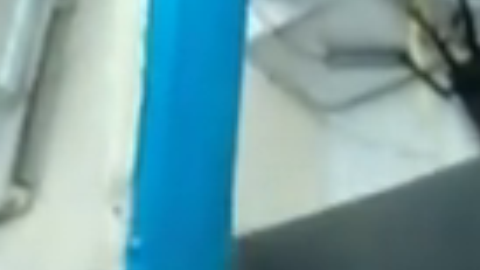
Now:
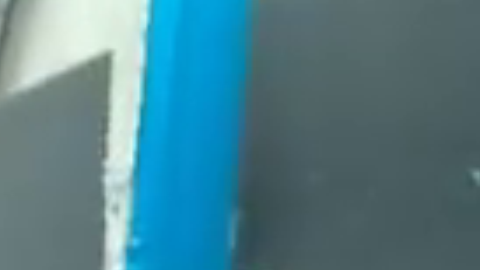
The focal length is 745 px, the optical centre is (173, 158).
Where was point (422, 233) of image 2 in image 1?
out of view
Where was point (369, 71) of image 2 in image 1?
out of view
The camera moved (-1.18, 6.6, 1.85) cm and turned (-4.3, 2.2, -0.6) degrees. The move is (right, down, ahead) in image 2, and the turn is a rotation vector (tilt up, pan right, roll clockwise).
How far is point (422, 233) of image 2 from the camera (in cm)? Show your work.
Match in image 1: out of view, so can't triangulate
Depth ~ 17.2 cm
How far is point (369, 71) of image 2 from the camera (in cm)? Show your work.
Match in image 1: out of view, so can't triangulate
Depth ~ 20.0 cm
